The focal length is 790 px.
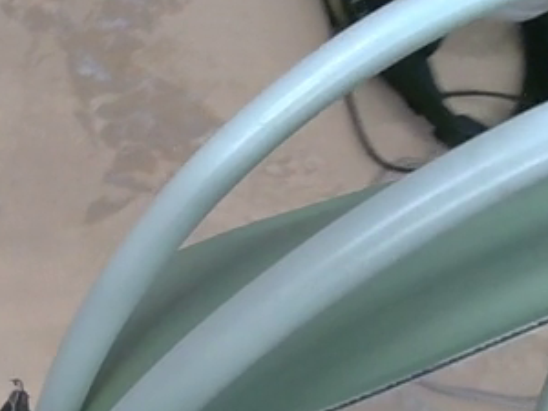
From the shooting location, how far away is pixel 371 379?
9.7 cm

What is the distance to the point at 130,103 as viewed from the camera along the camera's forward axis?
1.629ft

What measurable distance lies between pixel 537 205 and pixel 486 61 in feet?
1.845

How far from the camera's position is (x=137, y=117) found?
1.630ft

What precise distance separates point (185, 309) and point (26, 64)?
0.399m

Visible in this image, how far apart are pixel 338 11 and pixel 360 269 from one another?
1.721ft

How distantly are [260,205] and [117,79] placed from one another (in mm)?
124

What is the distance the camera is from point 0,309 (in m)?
0.431

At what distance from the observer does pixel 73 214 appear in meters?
0.464

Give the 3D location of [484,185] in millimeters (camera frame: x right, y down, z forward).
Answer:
(20, -2, 85)

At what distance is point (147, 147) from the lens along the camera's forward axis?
49.7 cm

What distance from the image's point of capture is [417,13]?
0.095 meters

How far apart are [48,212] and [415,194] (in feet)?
1.311

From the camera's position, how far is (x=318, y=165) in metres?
0.556

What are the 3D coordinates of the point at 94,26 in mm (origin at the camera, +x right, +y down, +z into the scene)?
(-114, -113, 495)

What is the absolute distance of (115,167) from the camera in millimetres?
484

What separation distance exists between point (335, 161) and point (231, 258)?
45.3 cm

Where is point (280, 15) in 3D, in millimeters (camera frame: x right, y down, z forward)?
(1, -130, 565)
